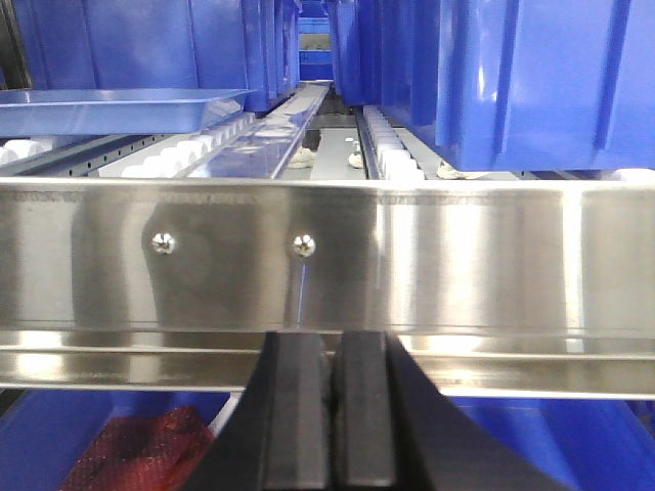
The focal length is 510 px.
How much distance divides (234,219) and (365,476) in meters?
0.149

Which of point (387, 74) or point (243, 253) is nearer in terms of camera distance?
point (243, 253)

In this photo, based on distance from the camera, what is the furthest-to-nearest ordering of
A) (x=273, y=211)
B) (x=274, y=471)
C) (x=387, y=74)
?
1. (x=387, y=74)
2. (x=273, y=211)
3. (x=274, y=471)

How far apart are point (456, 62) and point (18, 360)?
29.3 centimetres

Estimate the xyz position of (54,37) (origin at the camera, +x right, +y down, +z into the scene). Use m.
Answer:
(-0.368, -0.259, 0.689)

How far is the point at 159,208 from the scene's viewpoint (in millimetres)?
206

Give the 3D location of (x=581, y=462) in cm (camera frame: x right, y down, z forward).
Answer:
(38.8, 35.8, 77.5)

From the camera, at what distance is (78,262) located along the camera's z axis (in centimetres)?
21.5

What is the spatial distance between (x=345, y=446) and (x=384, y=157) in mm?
314

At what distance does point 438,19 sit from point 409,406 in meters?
0.299

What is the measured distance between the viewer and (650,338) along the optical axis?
208 mm

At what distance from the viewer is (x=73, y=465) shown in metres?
0.771

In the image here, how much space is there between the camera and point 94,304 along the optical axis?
221 mm

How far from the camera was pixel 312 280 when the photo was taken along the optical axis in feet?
0.709

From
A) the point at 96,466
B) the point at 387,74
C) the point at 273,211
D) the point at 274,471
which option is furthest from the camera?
the point at 96,466

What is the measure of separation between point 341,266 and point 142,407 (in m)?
0.770

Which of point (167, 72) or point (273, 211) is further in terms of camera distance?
point (167, 72)

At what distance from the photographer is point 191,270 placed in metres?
0.216

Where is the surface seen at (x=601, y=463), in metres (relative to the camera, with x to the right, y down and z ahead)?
(0.396, 0.341, 0.734)

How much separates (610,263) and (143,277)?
19.7 cm

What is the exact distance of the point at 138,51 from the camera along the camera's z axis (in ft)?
2.250

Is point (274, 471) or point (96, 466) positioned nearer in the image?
point (274, 471)

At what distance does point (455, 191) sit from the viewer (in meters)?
0.203
